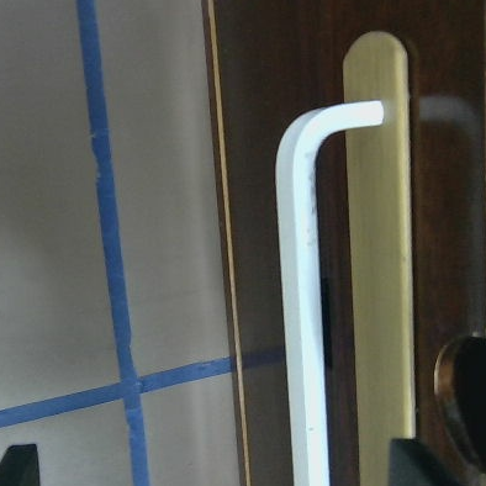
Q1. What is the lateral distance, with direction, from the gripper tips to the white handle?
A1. For the fingers to line up with the white handle, the hand should shift 2.7 centimeters to the right.

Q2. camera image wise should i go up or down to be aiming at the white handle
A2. In the camera picture, the jaws need to travel toward the white handle by going up.

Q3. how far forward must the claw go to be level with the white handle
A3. Measured along the approach axis, the fingertips are short of the white handle by 1.9 centimeters.

